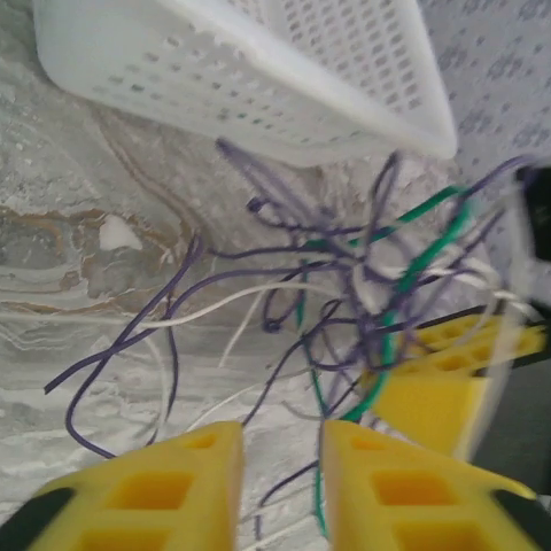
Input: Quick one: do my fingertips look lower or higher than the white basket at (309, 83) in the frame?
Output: lower
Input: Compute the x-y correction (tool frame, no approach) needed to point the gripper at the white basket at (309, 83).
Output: right 0.4 in, up 2.5 in
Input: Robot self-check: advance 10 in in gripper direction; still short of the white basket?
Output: nope
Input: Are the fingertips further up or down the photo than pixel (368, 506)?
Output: up
